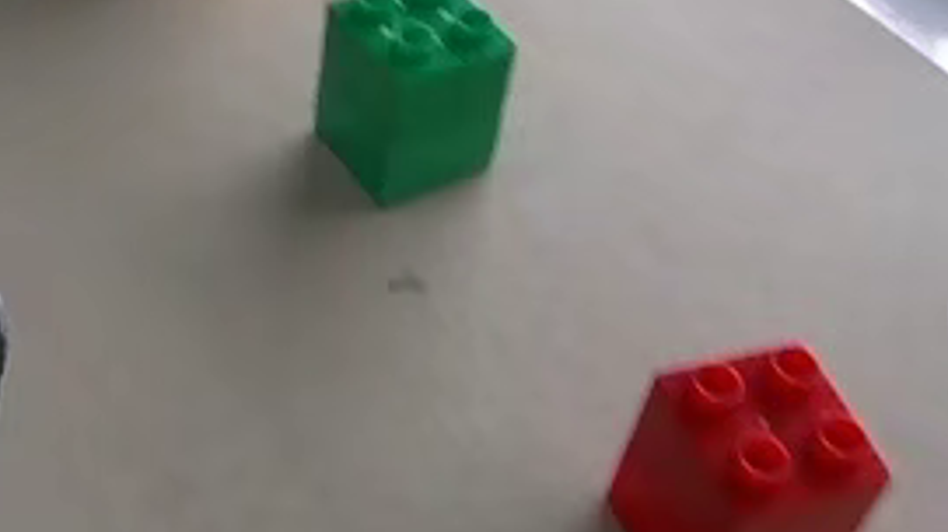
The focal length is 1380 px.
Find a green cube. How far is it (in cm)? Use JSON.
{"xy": [414, 71], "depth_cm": 27.7}
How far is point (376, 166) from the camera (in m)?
0.293
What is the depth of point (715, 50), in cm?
34.6
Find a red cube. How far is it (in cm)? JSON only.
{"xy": [750, 477], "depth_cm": 21.3}
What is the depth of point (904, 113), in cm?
33.5
